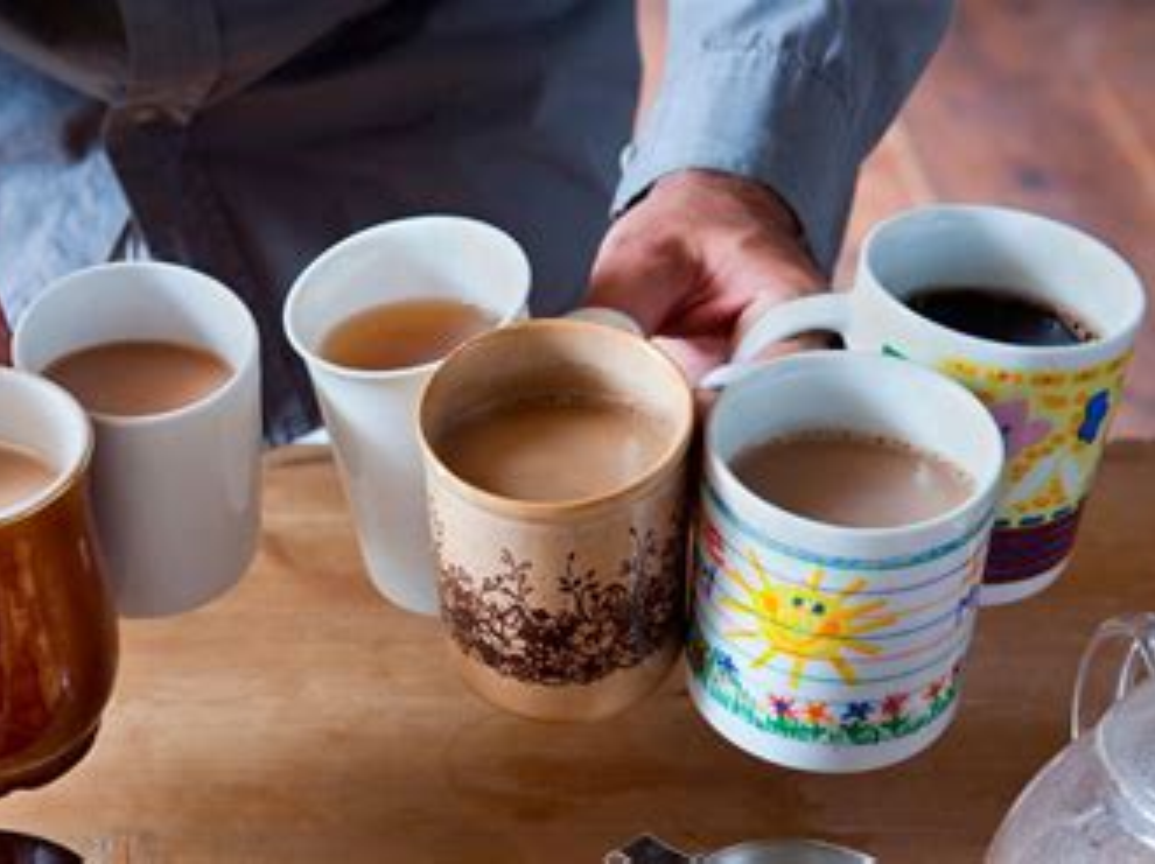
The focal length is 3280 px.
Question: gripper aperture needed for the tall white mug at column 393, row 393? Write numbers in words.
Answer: seven centimetres

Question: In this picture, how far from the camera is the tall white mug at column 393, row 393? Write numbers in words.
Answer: ninety-seven centimetres

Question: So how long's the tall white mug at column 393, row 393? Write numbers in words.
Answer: twelve centimetres

